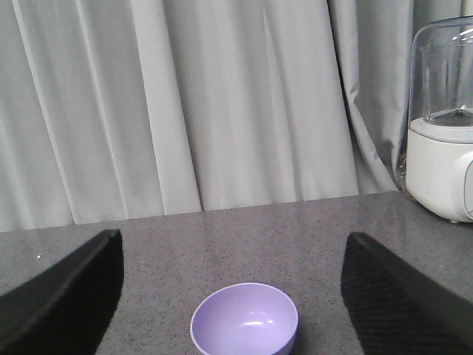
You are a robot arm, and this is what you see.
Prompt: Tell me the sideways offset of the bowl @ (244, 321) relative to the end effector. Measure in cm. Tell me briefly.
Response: 1.6 centimetres to the right, more or less.

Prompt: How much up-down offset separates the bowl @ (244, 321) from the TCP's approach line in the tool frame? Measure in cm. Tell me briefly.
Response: The bowl @ (244, 321) is 30.9 centimetres down.

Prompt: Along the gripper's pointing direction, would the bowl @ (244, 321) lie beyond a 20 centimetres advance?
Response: Yep.

